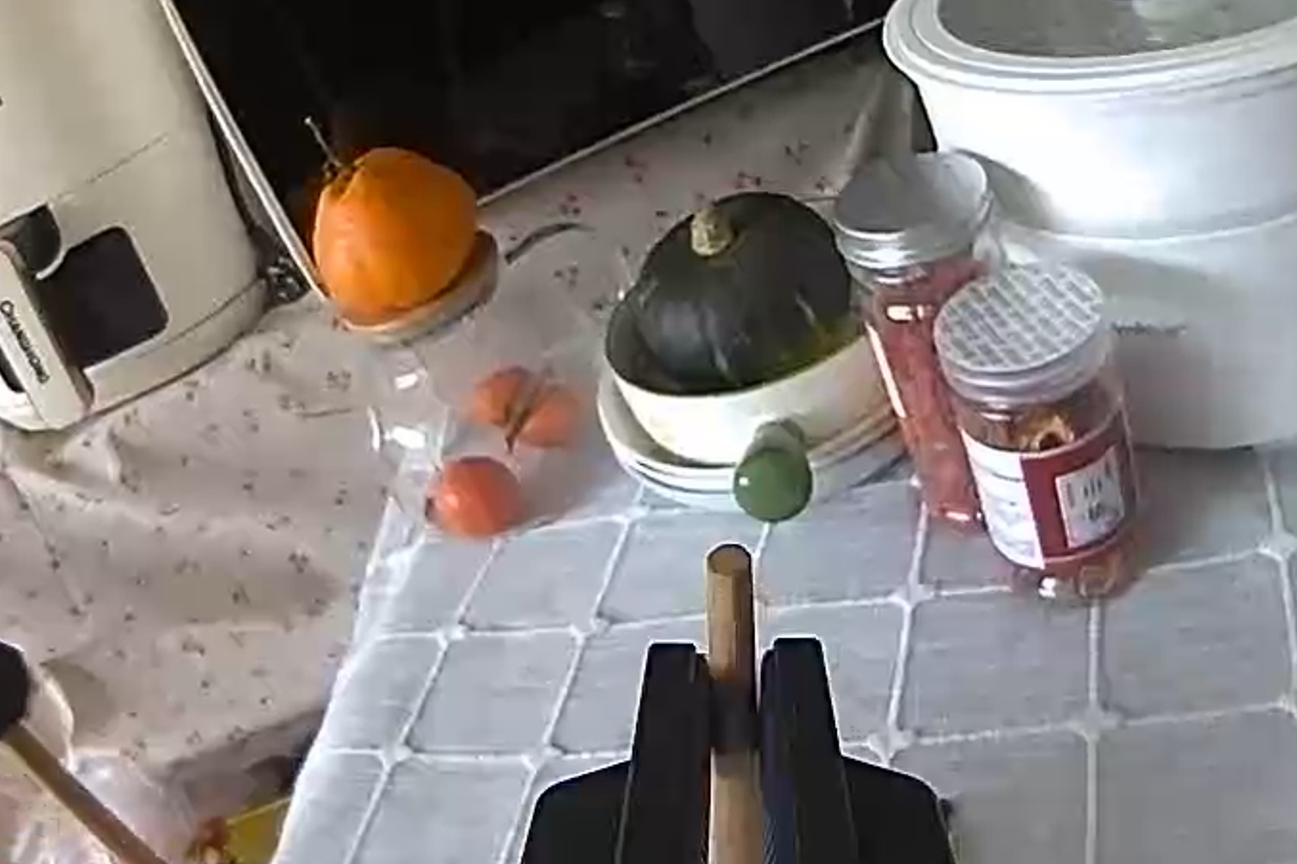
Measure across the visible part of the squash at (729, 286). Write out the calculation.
True size ≈ 8.0 cm
Edges: (705, 204), (759, 384)
Size in pixels = √((759 − 705)² + (384 − 204)²) = 188 px
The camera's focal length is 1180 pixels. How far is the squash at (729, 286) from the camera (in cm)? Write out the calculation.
Distance from the camera = focal length × true size ÷ size in pixels = 1180 × 8.0 ÷ 188 = 50.2 cm
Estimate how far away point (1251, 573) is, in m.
0.400
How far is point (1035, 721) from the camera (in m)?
0.387
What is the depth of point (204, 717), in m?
0.705
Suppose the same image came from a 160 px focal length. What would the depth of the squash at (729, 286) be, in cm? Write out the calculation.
Distance from the camera = focal length × true size ÷ size in pixels = 160 × 8.0 ÷ 188 = 6.8 cm
